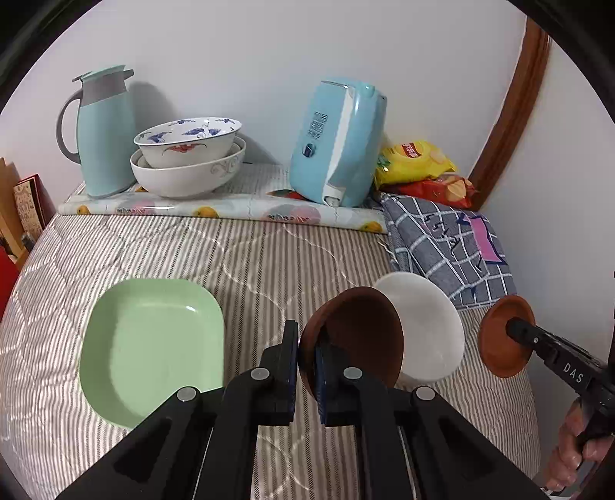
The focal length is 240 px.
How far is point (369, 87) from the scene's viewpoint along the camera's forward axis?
0.211 m

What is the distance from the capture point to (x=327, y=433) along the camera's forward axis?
17.7cm

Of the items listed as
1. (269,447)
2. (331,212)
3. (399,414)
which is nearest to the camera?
(399,414)

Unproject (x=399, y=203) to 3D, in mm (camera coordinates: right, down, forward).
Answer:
(140, -94, 316)

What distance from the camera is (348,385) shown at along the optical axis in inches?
2.79

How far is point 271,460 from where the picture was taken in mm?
152

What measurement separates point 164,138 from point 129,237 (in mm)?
197

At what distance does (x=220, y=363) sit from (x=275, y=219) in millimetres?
214

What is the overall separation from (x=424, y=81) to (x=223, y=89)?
396 millimetres

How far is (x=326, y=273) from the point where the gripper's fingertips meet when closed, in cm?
17.0

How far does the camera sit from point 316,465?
6.10 inches

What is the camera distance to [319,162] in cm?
32.0

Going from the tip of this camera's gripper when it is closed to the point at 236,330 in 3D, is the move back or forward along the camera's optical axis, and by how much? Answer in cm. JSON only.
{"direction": "forward", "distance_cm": 9.6}

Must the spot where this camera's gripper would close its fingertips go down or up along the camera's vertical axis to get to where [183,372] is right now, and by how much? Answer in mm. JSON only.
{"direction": "down", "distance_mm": 58}

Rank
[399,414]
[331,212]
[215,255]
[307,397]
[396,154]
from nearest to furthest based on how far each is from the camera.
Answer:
[399,414] → [307,397] → [215,255] → [331,212] → [396,154]

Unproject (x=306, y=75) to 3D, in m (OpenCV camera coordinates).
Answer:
(0.004, -0.346, 0.321)

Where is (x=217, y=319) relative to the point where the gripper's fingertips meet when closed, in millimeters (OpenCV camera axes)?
(-74, 10, 59)

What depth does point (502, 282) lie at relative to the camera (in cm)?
31.1

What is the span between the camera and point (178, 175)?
0.842 feet

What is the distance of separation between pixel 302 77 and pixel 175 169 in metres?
0.281

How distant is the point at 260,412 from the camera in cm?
6.2

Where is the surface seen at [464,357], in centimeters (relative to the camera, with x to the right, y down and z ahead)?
(21.8, 12.2, 25.0)

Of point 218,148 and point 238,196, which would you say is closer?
point 218,148

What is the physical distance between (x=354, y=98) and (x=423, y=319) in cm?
27.4

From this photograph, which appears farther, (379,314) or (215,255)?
(215,255)

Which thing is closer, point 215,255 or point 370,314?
point 370,314

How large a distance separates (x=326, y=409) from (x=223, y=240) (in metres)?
0.271
